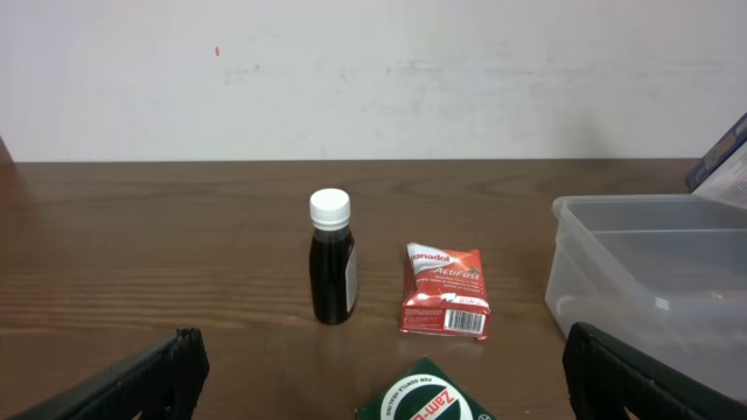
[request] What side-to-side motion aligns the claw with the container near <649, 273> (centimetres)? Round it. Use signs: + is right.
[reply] 24
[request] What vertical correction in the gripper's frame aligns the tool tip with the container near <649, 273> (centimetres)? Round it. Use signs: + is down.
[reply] 12
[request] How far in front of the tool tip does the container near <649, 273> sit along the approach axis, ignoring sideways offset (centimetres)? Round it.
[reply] 20
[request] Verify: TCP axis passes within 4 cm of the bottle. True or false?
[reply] False.
